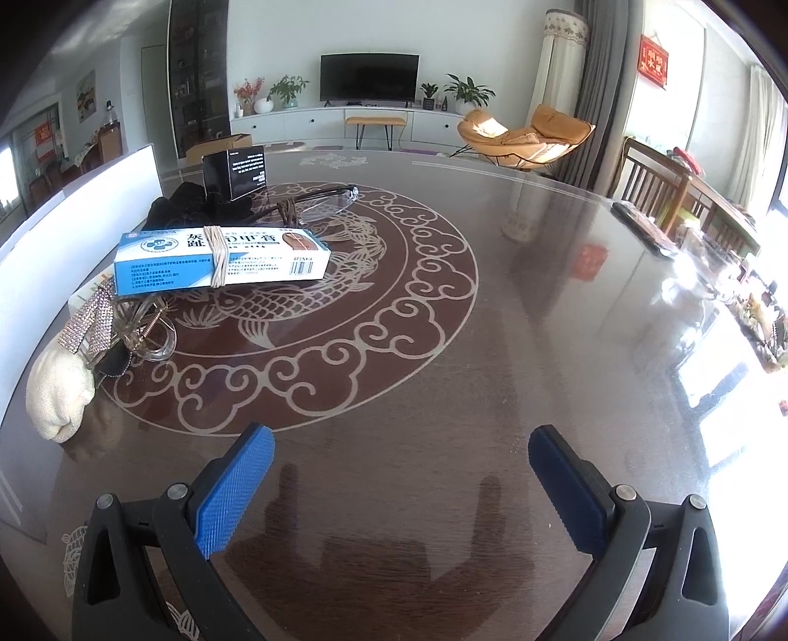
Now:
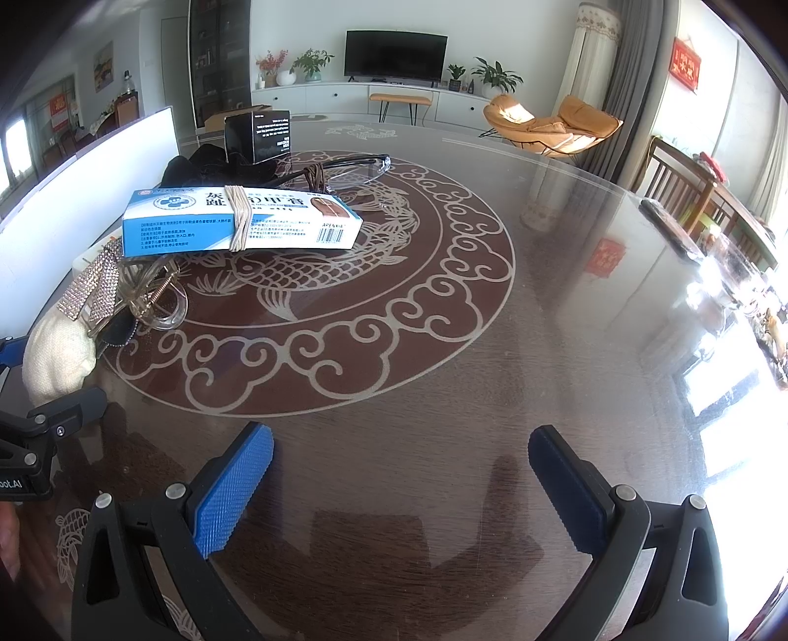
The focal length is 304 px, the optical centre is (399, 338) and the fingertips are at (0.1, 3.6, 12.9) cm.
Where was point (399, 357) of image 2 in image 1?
[366, 376]
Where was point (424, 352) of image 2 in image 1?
[390, 370]
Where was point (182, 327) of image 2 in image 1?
[172, 358]
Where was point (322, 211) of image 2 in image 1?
[292, 246]
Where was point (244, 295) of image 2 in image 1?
[226, 326]
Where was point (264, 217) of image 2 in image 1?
[240, 255]
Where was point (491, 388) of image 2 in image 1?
[453, 398]
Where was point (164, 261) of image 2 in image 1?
[153, 298]
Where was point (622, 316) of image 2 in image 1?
[612, 317]
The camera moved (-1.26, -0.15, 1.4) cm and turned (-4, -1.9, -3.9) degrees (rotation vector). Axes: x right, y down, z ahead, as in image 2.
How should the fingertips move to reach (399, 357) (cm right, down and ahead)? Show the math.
Same point in image 1: (366, 376)
Lens distortion: small
With the camera's turn undone = (366, 376) rotated by (4, 1.9, 3.9) degrees = (375, 353)
Disparity in x = 375 - 399 = -24 px
Pixels from centre = 375 - 399 = -24 px
Depth = (focal length · move right - pixels from centre · move ahead) / disparity = (304 · (-1.26) - (-24) · 1.4) / (-24) = (-383.04 - (-33.6)) / (-24) = -349.44 / (-24) = 14.6 cm
Right of the camera = (x - centre x) · depth / focal length = (399 - 399) · 14.6 / 304 = 0.0 cm
Down from the camera = (y - centre y) · depth / focal length = (357 - 338) · 14.6 / 304 = 0.9 cm
From the fingertips = (right, down, depth) - fingertips = (0.0, 0.9, 14.6) - (0.1, 3.6, 12.9) = (-0.1, -2.7, 1.7) cm
Between the fingers? no
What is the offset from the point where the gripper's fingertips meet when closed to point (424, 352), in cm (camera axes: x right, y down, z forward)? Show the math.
Same point in image 1: (390, 370)
Lens distortion: small
With the camera's turn undone = (390, 370) rotated by (4, 1.9, 3.9) degrees = (399, 348)
Disparity in x = 399 - 424 = -25 px
Pixels from centre = 399 - 399 = 0 px
Depth = (focal length · move right - pixels from centre · move ahead) / disparity = (304 · (-1.26) - 0 · 1.4) / (-25) = (-383.04 - 0) / (-25) = -383.04 / (-25) = 15.3 cm
Right of the camera = (x - centre x) · depth / focal length = (424 - 399) · 15.3 / 304 = 1.3 cm
Down from the camera = (y - centre y) · depth / focal length = (352 - 338) · 15.3 / 304 = 0.7 cm
From the fingertips = (right, down, depth) - fingertips = (1.3, 0.7, 15.3) - (0.1, 3.6, 12.9) = (1.2, -2.9, 2.4) cm
Between the fingers? no
